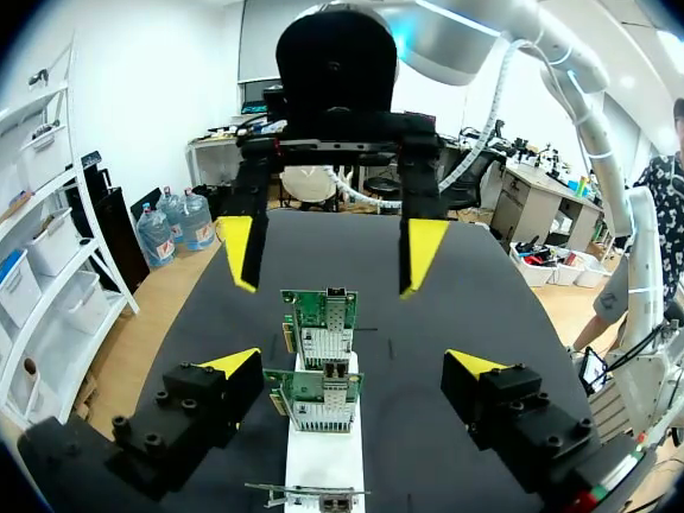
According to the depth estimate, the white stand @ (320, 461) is nineteen centimetres from the camera.
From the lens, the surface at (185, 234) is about one hundred seventy-one centimetres away.
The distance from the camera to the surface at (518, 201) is one hundred fifty-four centimetres.
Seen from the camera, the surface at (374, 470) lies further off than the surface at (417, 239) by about six centimetres.
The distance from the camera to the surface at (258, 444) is twenty-one centimetres.
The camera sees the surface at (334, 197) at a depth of one hundred eighty-seven centimetres.
